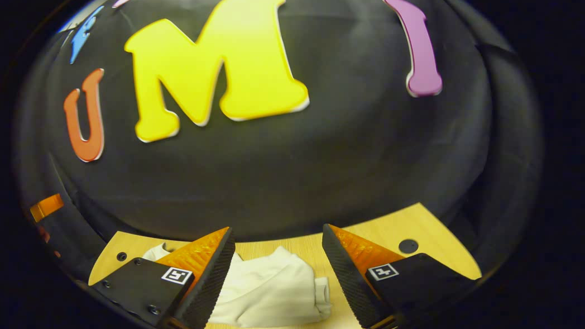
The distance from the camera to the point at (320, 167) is 35 centimetres.
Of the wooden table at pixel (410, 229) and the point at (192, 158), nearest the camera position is the point at (192, 158).
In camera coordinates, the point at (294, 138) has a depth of 31 centimetres.
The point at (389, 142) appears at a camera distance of 34 centimetres.
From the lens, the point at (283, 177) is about 35 centimetres away.
